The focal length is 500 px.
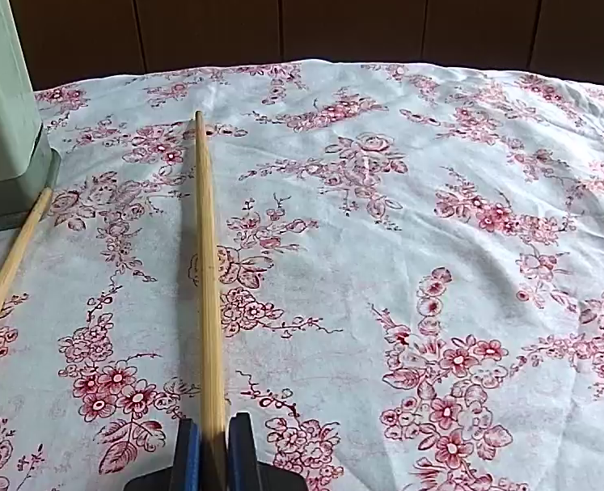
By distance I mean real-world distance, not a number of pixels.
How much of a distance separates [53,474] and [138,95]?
22.4cm

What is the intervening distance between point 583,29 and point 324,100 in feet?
5.095

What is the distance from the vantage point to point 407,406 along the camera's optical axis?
0.135m

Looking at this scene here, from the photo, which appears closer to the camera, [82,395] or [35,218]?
[82,395]

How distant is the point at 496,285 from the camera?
174mm

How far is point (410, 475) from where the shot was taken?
0.120m

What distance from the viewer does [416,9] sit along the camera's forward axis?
4.195 feet

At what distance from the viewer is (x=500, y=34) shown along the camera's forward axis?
1.350m

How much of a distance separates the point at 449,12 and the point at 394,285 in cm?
137.9

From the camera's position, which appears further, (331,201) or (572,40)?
(572,40)

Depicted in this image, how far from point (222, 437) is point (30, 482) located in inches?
2.17

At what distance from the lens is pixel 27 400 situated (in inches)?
5.02

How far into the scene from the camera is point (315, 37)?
51.39 inches

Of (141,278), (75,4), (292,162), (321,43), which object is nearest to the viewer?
(141,278)

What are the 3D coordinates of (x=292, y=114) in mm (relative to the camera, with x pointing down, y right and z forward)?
(-69, -4, 260)

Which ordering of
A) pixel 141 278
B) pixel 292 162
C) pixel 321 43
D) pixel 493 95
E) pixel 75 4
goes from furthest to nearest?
pixel 321 43 > pixel 75 4 > pixel 493 95 > pixel 292 162 > pixel 141 278

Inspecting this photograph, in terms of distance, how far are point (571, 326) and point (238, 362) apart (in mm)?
119

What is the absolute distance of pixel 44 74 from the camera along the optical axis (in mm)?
1212

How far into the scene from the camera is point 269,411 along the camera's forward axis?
13.2 cm

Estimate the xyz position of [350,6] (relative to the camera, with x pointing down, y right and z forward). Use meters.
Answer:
(-0.654, 0.153, 1.255)

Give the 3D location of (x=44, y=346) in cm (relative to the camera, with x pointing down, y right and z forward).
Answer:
(3.1, -8.2, 14.3)

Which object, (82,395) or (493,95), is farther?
(493,95)

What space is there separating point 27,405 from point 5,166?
3.90 inches
